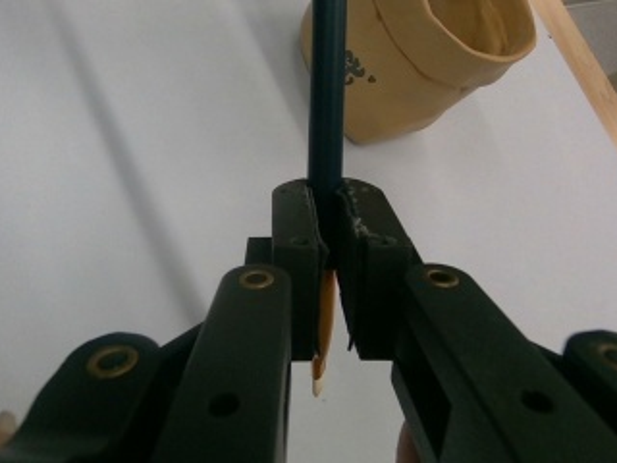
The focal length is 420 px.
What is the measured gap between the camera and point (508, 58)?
0.518 feet

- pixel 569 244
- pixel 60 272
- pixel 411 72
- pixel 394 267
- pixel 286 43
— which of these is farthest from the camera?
pixel 569 244

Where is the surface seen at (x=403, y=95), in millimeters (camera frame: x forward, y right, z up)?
(177, 40, 57)

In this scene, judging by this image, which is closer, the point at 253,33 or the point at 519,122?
the point at 253,33

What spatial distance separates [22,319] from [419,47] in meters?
0.168

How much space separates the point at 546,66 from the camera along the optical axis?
31.7 cm

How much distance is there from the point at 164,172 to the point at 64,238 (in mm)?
45

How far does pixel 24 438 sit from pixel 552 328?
260 millimetres

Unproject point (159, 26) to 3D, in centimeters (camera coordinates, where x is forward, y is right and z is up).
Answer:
(18.6, -6.7, 9.3)

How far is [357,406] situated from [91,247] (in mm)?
123

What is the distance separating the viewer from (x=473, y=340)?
0.061 m

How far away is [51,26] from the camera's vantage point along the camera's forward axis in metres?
0.165

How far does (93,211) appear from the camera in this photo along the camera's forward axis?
0.503ft

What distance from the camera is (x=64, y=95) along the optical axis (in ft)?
0.525

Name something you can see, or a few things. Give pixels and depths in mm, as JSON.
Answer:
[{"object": "cup", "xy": [417, 58], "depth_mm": 160}]

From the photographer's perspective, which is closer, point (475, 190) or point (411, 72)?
point (411, 72)

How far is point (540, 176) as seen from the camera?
0.277 metres

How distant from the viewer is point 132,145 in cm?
16.6
